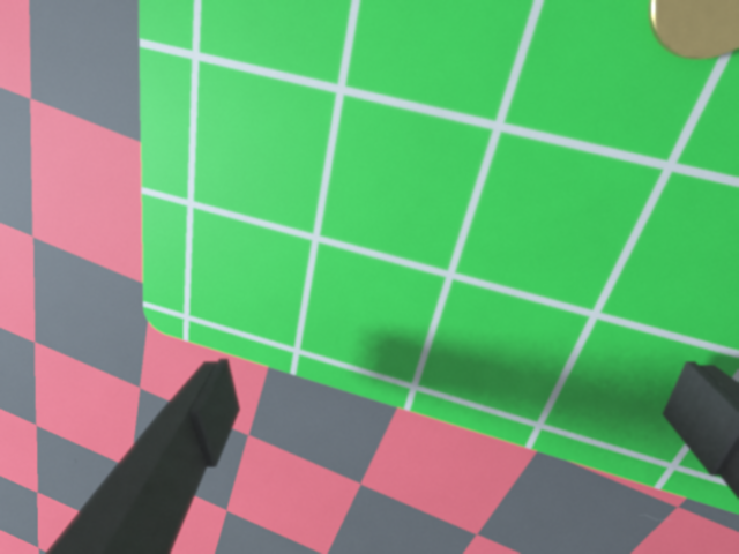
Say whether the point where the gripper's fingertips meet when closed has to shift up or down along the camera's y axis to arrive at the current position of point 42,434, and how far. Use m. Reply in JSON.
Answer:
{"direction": "down", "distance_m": 0.038}

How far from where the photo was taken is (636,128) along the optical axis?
0.278ft

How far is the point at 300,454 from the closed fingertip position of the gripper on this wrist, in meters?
0.069

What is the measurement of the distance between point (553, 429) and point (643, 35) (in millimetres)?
99

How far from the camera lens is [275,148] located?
0.333 ft

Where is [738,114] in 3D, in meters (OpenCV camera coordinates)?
(0.074, -0.033, 0.080)

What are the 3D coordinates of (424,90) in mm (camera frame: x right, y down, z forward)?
(12, -42, 90)

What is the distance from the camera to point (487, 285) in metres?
0.103

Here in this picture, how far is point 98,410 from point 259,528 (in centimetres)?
7.8

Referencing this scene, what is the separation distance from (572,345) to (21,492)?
243 millimetres

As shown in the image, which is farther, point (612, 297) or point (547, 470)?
point (547, 470)

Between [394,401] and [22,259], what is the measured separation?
0.133 meters

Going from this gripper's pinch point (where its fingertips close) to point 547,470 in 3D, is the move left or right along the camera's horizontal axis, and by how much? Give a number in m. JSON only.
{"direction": "right", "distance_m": 0.035}

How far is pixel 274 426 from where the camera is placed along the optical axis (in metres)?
0.139

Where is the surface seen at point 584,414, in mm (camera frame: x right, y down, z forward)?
(60, 38, 111)

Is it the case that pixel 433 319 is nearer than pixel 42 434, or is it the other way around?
pixel 433 319

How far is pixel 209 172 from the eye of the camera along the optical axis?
10.8cm

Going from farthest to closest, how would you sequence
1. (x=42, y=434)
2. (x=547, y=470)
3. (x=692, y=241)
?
(x=42, y=434) > (x=547, y=470) > (x=692, y=241)

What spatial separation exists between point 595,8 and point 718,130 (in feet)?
0.117

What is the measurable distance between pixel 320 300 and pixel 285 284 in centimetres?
1.1

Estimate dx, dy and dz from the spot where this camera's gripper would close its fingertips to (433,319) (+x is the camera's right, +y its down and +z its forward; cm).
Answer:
(-0.2, -1.6, 0.9)

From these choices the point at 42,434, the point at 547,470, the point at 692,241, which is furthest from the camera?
the point at 42,434

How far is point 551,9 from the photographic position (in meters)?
0.080

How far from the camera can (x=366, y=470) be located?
0.138m

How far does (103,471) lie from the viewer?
16.7cm

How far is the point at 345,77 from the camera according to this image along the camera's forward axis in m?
0.092
